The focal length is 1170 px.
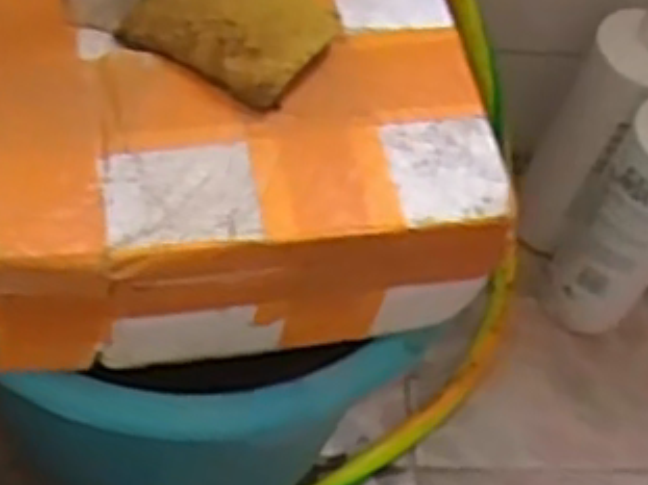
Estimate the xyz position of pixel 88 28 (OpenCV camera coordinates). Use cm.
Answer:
(-11.7, -10.7, 57.4)

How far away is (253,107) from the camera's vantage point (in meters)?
0.549

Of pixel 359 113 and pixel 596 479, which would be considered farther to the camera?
pixel 596 479

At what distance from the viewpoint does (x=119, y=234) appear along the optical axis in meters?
0.505

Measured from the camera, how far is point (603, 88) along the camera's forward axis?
95.9 cm

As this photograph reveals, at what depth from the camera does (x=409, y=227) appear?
0.527 m

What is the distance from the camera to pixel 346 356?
608 millimetres

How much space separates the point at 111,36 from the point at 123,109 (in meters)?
0.048

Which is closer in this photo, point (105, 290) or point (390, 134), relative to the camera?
point (105, 290)

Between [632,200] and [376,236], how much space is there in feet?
1.239

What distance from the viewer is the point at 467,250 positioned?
21.70 inches

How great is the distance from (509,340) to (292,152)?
46.1cm

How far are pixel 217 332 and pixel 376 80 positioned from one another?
145 millimetres

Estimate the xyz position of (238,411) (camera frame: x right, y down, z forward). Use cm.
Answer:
(-4.3, 8.4, 58.5)

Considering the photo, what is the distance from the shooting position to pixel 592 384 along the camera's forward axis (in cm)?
95.8

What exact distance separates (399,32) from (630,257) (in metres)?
0.380

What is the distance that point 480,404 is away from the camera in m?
0.922

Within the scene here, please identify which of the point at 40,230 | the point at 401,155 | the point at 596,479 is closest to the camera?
the point at 40,230

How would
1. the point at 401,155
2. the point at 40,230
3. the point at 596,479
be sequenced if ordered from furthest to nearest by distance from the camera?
the point at 596,479
the point at 401,155
the point at 40,230

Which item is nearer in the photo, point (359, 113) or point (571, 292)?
point (359, 113)

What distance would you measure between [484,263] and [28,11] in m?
0.253

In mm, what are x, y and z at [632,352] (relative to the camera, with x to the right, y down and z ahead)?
(249, 89, 985)

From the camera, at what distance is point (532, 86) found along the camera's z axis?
3.225 feet
